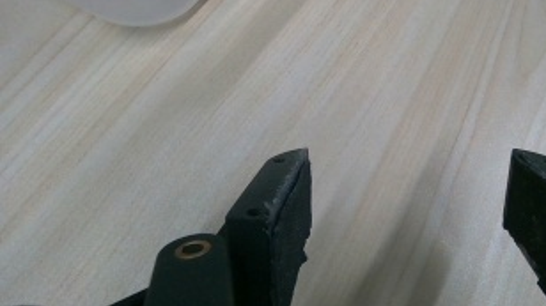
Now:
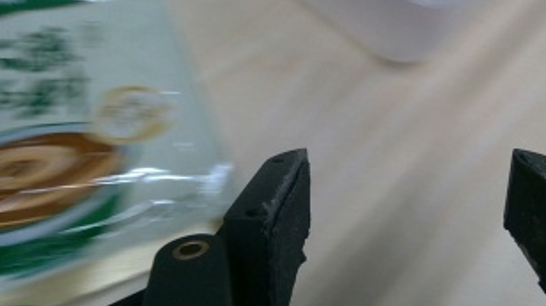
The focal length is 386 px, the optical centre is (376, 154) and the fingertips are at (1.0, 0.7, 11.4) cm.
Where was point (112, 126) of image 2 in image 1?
out of view
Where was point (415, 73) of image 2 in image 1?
[168, 39]
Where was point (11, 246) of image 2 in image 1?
out of view
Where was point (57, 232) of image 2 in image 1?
out of view
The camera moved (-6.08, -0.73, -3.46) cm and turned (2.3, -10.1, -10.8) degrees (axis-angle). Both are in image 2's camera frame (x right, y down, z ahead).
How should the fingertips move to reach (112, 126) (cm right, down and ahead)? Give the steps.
In image 1: out of view, so can't triangulate
Depth ~ 15.2 cm
Right of the camera = (x - centre x) * depth / focal length = (112 - 376) * 15.2 / 386 = -10.4 cm
Down from the camera = (y - centre y) * depth / focal length = (126 - 154) * 15.2 / 386 = -1.1 cm
Offset = (right, down, depth) - fingertips = (-10.4, -1.1, 15.2) - (1.0, 0.7, 11.4) = (-11.4, -1.8, 3.8) cm
Between the fingers? no
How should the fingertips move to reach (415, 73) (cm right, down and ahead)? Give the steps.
In image 1: (168, 39)
Lens distortion: small
With the camera's turn undone = (168, 39) rotated by (-2.3, 10.1, 10.8) degrees = (272, 35)
Parallax in x = 272 - 415 = -143 px
Pixels from centre = 272 - 376 = -104 px
Depth = (focal length * move right - pixels from centre * move ahead) / parallax = (386 * (-6.08) - (-104) * (-3.46)) / (-143) = (-2346.88 - 359.84) / (-143) = -2706.72 / (-143) = 18.9 cm
Right of the camera = (x - centre x) * depth / focal length = (415 - 376) * 18.9 / 386 = 1.9 cm
Down from the camera = (y - centre y) * depth / focal length = (73 - 154) * 18.9 / 386 = -4.0 cm
Offset = (right, down, depth) - fingertips = (1.9, -4.0, 18.9) - (1.0, 0.7, 11.4) = (0.9, -4.7, 7.5) cm
Between the fingers? no
